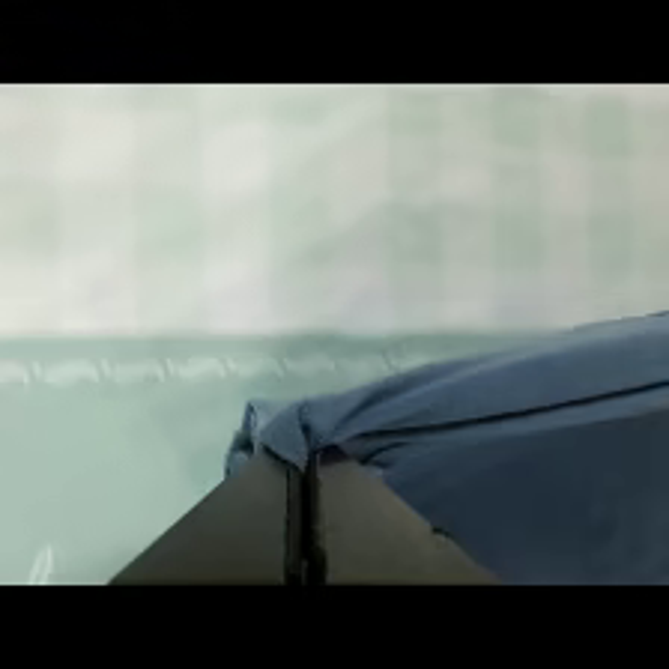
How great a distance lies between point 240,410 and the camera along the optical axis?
1.336 ft

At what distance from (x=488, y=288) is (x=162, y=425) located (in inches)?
8.58

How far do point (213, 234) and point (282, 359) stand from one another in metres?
0.08

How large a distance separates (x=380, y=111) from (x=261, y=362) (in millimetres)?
167

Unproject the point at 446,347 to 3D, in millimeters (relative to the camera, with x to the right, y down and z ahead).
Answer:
(84, 1, 448)

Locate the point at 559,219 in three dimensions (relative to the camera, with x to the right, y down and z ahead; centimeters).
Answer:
(16.3, -8.3, 47.0)

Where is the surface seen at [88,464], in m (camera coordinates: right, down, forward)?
(-0.117, 0.062, 0.376)

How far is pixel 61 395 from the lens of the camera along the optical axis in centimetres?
37.6

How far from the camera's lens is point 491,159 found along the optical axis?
45.4cm

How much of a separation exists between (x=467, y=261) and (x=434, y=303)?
3.5cm

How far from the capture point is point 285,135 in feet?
1.35

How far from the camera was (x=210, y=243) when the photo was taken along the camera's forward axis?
400 millimetres

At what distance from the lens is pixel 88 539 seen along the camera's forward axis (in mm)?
380

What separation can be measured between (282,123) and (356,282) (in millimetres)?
101

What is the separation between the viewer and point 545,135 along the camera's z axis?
46.6 cm

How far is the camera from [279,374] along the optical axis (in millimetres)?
413

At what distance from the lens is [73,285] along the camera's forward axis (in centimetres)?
37.7

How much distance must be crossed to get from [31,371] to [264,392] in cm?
12.5
